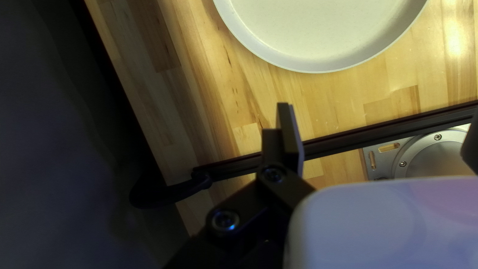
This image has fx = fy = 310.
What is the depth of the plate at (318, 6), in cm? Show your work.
Real span ≈ 22.4 cm
Opposite edges: (218, 11), (421, 11)
Span in pixels = 421 − 218 = 203 px
Distance = focal length × real span / span in pixels = 310 × 22.4 / 203 = 34.2 cm
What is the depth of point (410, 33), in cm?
37.1
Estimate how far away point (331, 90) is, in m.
0.40
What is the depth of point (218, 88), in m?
0.40
